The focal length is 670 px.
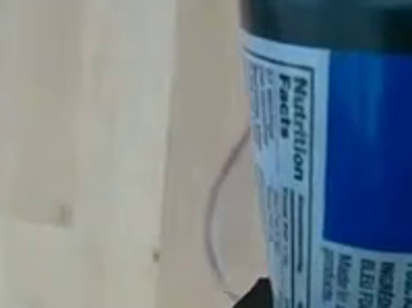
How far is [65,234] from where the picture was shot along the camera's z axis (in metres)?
0.347

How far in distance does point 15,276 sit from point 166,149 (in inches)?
4.43

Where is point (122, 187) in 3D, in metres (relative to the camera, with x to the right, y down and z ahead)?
(-0.039, 0.016, 0.331)

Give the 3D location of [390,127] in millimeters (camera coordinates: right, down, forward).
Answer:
(17, -2, 59)

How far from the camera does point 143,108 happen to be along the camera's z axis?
12.67 inches

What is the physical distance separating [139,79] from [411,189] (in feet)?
0.879

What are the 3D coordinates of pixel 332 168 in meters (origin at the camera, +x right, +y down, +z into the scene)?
(0.012, 0.001, 0.063)

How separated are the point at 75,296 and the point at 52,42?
0.127 meters

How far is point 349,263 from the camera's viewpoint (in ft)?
0.213

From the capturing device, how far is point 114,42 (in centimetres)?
32.3

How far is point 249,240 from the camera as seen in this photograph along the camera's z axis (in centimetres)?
30.9

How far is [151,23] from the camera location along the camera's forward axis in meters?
0.315

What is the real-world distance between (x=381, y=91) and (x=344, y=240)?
0.051ft

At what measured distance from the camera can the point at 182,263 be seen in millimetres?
324

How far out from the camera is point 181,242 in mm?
322

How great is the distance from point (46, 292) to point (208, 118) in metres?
0.129

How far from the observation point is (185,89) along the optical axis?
0.312 meters
